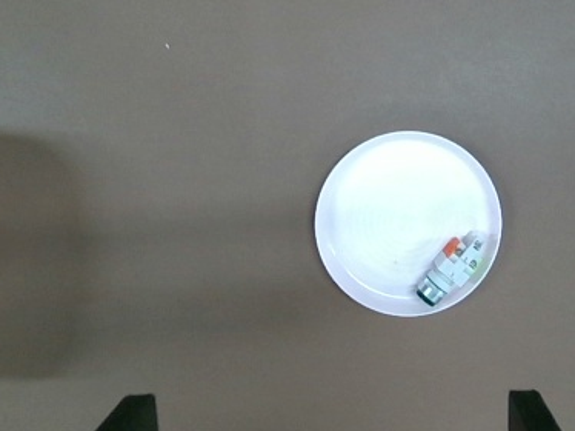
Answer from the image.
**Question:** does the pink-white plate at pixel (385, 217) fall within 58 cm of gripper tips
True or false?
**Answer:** true

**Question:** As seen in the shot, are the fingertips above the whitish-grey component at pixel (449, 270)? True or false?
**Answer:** false

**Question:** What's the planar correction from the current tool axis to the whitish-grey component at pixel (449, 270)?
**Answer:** right 9.0 cm / down 6.8 cm

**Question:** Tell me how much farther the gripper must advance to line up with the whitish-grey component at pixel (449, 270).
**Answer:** ~40.8 cm

